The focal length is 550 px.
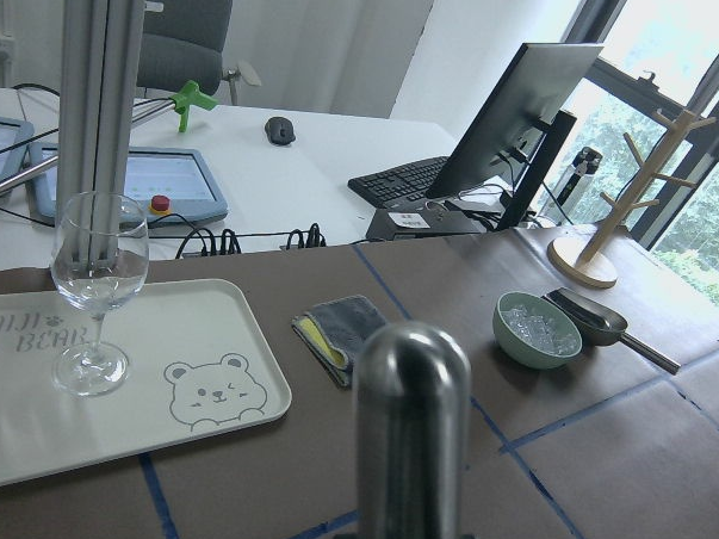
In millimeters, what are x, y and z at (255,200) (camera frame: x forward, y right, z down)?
(1098, -205, -135)

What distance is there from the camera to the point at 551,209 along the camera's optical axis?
1.373 meters

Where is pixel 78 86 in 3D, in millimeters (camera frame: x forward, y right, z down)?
(516, -260, -169)

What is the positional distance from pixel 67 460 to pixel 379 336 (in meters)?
0.485

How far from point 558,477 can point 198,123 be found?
1.043m

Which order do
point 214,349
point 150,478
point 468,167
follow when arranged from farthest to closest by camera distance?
point 468,167 → point 214,349 → point 150,478

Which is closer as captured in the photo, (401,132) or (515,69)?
(515,69)

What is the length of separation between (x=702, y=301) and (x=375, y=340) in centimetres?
132.2

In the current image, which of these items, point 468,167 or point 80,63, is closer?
point 80,63

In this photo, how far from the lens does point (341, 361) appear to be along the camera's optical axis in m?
0.670

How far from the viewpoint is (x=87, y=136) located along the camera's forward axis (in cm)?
55.0

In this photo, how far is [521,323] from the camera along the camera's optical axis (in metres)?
0.814

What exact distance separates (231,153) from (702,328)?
1.039m

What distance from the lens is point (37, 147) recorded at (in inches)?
38.18

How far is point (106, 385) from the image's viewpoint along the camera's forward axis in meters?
0.552

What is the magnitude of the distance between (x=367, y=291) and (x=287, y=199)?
0.401 m

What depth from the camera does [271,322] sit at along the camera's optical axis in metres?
0.704

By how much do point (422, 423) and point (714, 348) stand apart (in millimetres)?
1163

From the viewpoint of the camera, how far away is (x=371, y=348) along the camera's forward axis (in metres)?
0.102

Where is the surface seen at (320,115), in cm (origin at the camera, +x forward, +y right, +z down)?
(156.2, -11.0, -43.4)

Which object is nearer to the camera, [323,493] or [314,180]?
[323,493]

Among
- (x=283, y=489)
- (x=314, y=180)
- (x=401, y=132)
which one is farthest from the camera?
(x=401, y=132)

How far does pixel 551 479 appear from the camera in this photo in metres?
0.652
